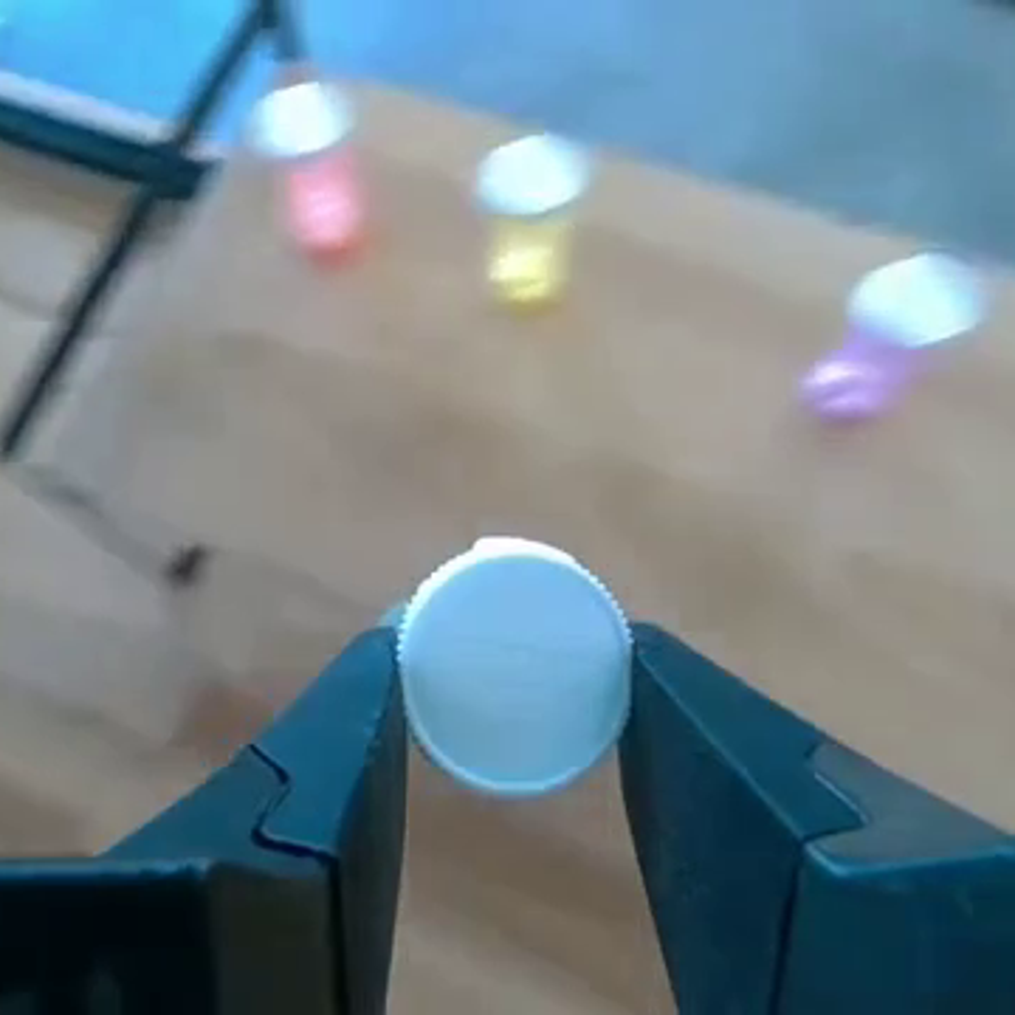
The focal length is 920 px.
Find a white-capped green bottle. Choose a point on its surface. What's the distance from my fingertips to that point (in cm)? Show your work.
Where the fingertips would meet: at (516, 664), depth: about 10.9 cm
White-capped green bottle: at (514, 663), depth: about 9.8 cm
Ahead = object depth - fingertip depth = 9.8 - 10.9 = -1.1 cm
Right of the fingertips: about -0.1 cm
Down from the fingertips: about -0.2 cm
Straight-line distance = sqrt(ahead^2 + right^2 + down^2) = sqrt((-1.1)^2 + (-0.1)^2 + (-0.2)^2) = 1.1 cm
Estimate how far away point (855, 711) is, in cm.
28.0
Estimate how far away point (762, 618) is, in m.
0.290
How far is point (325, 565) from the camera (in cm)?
30.6
